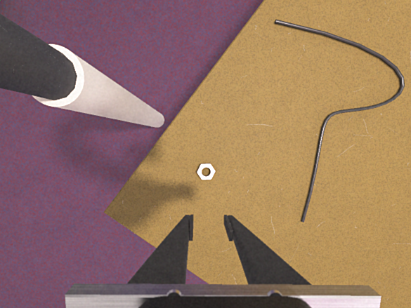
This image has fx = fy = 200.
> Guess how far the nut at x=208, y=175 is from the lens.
~33.3 centimetres
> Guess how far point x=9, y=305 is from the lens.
~123.4 centimetres
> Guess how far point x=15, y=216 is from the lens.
~118.4 centimetres
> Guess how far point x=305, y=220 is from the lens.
~36.5 centimetres
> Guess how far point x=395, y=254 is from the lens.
~38.5 centimetres
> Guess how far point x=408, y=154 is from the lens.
~36.7 centimetres
